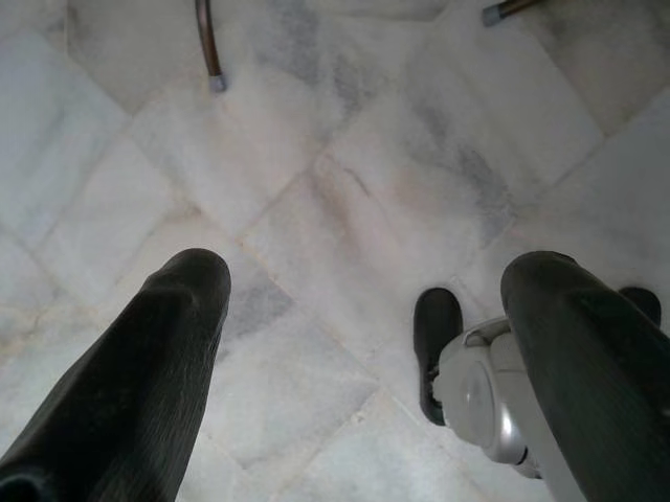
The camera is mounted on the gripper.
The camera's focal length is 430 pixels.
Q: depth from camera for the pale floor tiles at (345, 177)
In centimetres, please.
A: Approx. 64.2 centimetres.
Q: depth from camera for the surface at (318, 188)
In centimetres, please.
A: Approx. 64.5 centimetres.
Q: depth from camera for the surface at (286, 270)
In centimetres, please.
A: Approx. 64.5 centimetres.
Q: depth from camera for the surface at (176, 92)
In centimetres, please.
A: Approx. 67.3 centimetres.
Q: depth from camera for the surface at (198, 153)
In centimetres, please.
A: Approx. 66.5 centimetres.
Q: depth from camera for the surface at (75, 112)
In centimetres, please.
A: Approx. 69.0 centimetres.
